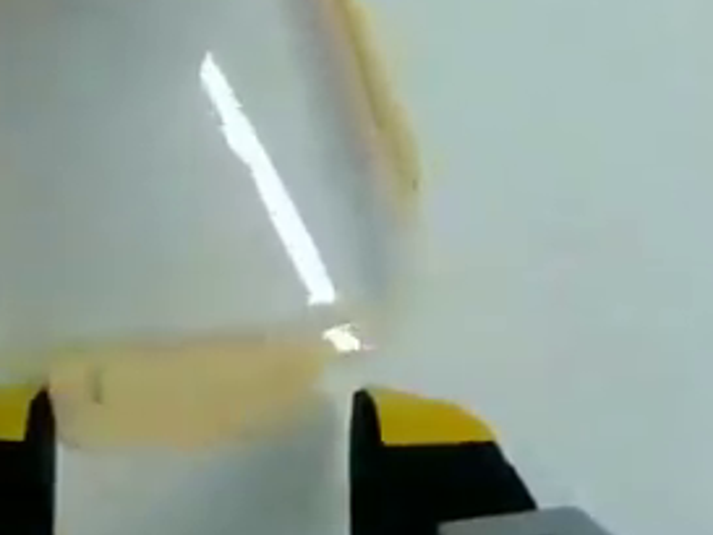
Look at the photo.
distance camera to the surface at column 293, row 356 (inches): 6
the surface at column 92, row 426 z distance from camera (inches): 5
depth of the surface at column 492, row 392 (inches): 6
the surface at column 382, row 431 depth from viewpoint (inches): 4
